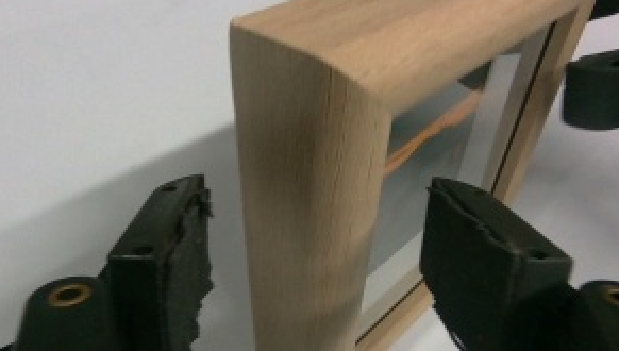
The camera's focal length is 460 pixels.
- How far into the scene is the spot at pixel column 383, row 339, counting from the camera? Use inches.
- The spot at pixel column 383, row 339 sits about 6.4 inches away.
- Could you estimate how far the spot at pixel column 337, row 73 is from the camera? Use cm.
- Approximately 8.1 centimetres.
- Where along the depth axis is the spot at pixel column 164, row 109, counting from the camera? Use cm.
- About 21.2 centimetres from the camera.
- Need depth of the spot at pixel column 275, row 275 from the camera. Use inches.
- Roughly 4.0 inches.
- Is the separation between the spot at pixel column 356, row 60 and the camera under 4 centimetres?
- No
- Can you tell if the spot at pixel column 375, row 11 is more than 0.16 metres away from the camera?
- No
